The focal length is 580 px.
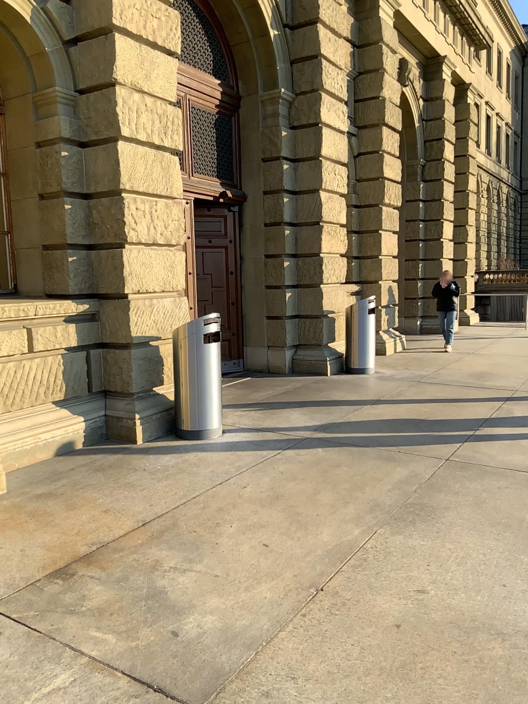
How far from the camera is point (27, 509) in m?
4.17

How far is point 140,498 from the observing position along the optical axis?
4406 mm

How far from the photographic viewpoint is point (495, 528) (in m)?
3.72

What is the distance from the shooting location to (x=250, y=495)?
441 cm

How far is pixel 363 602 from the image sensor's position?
294 cm

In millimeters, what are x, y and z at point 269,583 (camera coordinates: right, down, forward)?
(36, 1283, 3137)

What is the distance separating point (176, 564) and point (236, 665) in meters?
0.96

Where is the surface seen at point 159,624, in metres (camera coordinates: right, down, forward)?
(-0.49, 1.34, 2.79)

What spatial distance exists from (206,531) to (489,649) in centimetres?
185

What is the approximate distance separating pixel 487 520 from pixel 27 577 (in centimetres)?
285

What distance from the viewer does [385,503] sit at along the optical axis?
13.7 ft

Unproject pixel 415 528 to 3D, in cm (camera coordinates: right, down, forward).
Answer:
(98, 119, 377)

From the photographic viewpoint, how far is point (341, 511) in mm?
4074

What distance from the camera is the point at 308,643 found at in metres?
2.63

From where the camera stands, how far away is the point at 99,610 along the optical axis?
2.91 metres
